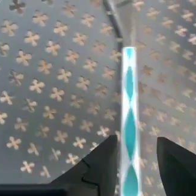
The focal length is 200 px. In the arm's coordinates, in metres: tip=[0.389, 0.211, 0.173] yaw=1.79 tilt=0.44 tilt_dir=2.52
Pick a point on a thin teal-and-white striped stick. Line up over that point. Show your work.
Thin teal-and-white striped stick: pixel (129, 91)
Spot straight below the gripper: (131, 140)
Error right in the image ~ -0.002 m
Error up in the image ~ 0.030 m
Image right, in the arm's axes = (cos(yaw), sin(yaw)) = (cos(1.79), sin(1.79)) = (-0.217, 0.976)
Image up, in the arm's axes = (-sin(yaw), cos(yaw)) = (-0.976, -0.217)
Move = error right * image right + error up * image up = -0.002 * (-0.217, 0.976) + 0.030 * (-0.976, -0.217) = (-0.029, -0.008) m
Goal = tip + move = (0.389, 0.211) + (-0.029, -0.008) = (0.360, 0.203) m
Length of the move = sqrt((-0.029)**2 + (-0.008)**2) = 0.030 m
Lined up already (within 0.02 m)? 0.030 >= 0.02, so no
